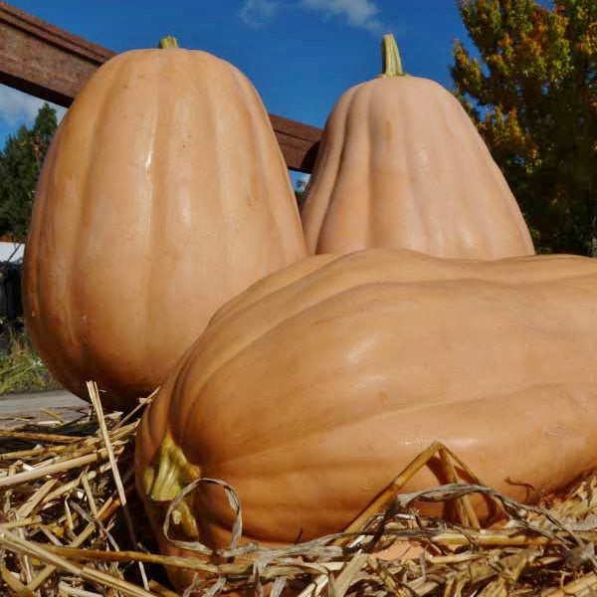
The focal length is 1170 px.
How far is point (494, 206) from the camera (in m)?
1.650
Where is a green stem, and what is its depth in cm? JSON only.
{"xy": [390, 57], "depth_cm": 185.5}
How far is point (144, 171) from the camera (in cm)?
144.1
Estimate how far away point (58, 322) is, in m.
1.452
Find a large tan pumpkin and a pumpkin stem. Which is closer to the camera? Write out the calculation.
Large tan pumpkin: at (152, 218), depth ≈ 143.1 cm
Pumpkin stem: at (172, 482), depth ≈ 112.3 cm
Compare the depths: 112.3 < 143.1
Answer: pumpkin stem
